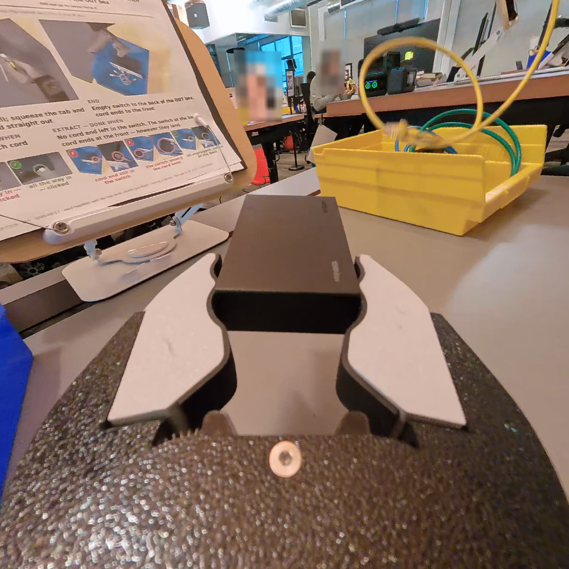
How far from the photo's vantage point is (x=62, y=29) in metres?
0.273

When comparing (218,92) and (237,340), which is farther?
(218,92)

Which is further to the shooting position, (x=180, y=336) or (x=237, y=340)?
(x=237, y=340)

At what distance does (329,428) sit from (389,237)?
0.286 meters

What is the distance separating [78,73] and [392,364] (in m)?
0.404

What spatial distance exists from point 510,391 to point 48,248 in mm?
400

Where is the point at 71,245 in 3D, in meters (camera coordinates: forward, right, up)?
(0.266, -0.212, 0.039)

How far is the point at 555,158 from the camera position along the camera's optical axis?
243.8 centimetres

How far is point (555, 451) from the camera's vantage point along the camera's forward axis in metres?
0.146

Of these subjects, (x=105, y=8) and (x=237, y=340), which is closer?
(x=237, y=340)

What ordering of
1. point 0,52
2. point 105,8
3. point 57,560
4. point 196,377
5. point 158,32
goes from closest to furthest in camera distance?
point 57,560 < point 196,377 < point 0,52 < point 105,8 < point 158,32

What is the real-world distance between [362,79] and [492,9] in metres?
7.575

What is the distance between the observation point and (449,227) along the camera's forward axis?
351mm

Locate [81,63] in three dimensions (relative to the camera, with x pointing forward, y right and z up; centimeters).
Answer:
(27.9, -21.6, 23.6)

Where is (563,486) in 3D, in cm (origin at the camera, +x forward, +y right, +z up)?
(13.4, 14.1, -10.1)

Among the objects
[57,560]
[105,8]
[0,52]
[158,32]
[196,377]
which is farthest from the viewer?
[158,32]

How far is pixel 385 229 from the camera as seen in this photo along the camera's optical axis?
396 mm

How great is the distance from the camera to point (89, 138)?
27.7cm

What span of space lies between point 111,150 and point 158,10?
21.2cm

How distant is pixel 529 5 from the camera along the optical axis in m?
4.480

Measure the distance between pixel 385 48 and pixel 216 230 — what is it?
0.456 metres

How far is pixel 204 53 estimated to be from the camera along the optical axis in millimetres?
363

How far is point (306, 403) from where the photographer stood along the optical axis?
0.189 m
